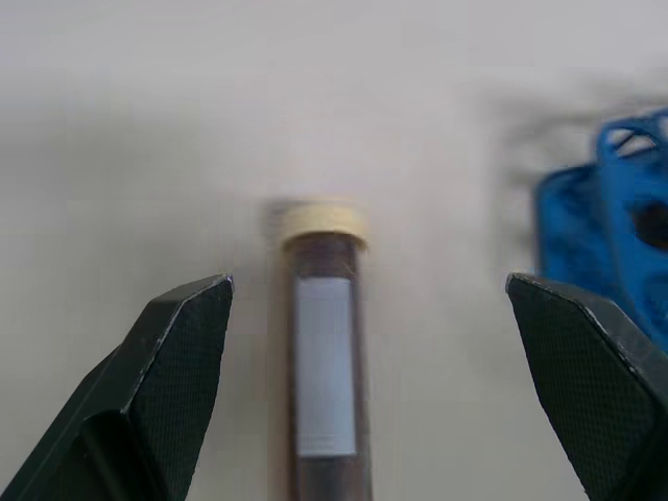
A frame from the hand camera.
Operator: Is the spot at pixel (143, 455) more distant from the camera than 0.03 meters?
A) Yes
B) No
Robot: A
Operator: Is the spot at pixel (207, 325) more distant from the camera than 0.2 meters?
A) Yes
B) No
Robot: B
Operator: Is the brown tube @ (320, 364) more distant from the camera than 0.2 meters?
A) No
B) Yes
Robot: A
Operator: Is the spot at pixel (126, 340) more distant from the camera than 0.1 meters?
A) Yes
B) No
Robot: B
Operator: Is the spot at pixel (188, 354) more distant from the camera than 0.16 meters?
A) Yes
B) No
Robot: B
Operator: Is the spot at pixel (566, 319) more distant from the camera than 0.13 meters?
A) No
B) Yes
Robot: A
